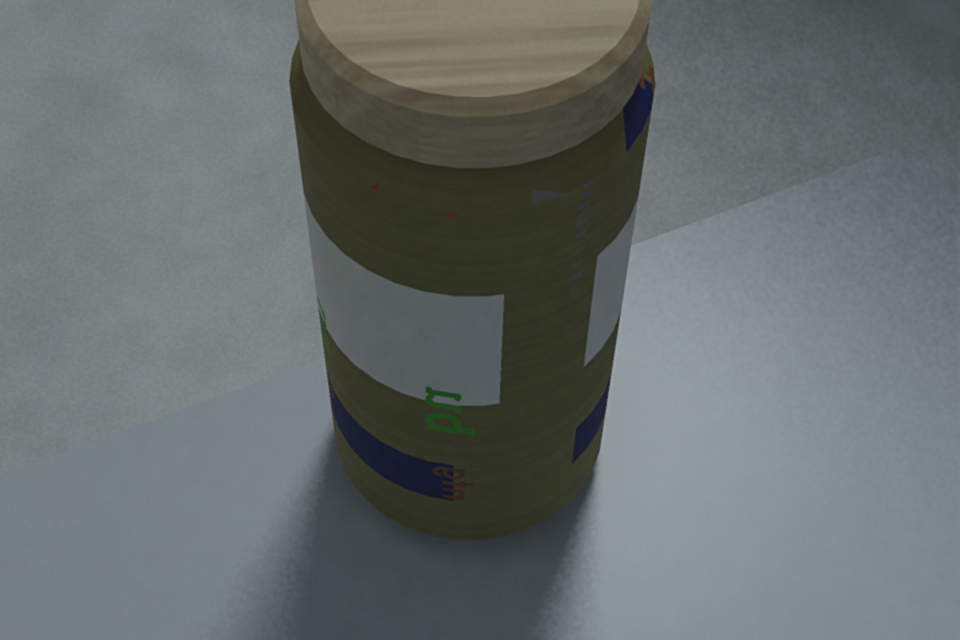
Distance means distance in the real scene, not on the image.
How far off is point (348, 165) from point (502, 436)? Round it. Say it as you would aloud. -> Three inches
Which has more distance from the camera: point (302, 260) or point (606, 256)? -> Point (302, 260)
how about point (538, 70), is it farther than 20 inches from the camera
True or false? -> False
